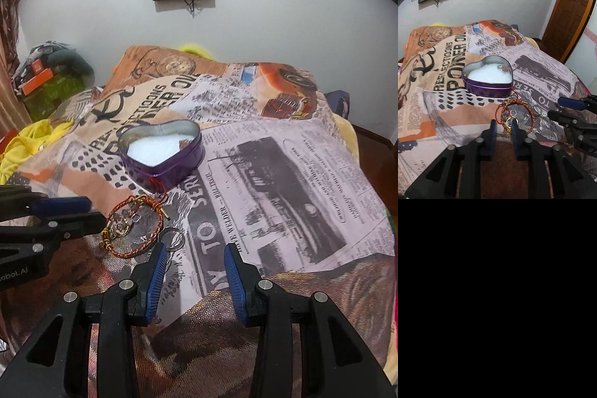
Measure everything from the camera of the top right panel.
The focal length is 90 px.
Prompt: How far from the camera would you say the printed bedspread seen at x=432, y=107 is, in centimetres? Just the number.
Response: 11.8

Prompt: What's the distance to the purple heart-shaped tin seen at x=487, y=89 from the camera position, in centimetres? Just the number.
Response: 15.7

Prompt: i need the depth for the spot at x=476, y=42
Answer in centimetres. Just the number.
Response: 25.0

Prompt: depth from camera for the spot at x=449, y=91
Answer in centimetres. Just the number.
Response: 16.5

